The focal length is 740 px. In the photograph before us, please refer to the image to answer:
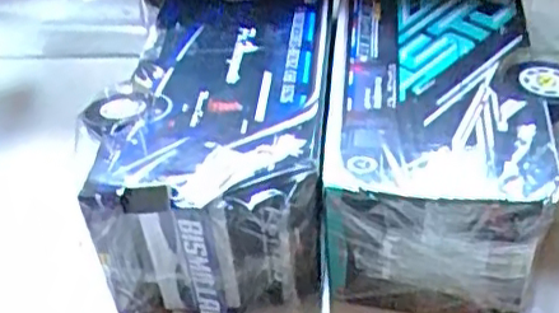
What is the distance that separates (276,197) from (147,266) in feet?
0.35

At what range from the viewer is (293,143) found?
1.654 feet

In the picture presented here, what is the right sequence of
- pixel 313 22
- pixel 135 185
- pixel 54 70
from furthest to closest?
pixel 54 70
pixel 313 22
pixel 135 185

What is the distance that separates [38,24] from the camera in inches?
34.47

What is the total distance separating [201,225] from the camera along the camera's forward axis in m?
0.48

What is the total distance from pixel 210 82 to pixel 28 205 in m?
0.40

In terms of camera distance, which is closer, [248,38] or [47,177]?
[248,38]

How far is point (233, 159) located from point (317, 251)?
9.8 cm

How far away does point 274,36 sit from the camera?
590 mm

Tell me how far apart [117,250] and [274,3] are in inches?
10.14

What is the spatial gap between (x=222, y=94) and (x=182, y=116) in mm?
35

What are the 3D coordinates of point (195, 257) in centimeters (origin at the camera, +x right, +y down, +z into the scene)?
(-5.7, 6.8, 49.6)

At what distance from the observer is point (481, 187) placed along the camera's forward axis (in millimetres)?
491

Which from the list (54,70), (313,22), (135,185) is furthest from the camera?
(54,70)

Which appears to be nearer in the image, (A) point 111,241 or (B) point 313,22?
(A) point 111,241

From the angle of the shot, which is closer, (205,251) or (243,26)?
(205,251)

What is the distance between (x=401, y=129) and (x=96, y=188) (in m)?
0.21

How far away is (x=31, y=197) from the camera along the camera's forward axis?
866 millimetres

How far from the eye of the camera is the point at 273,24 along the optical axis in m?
0.59

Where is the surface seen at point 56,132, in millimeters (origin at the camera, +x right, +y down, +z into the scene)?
(-250, -26, 827)

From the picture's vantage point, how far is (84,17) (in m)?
0.84

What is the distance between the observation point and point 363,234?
0.51m

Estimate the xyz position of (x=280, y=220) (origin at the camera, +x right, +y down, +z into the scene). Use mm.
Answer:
(1, 44, 498)
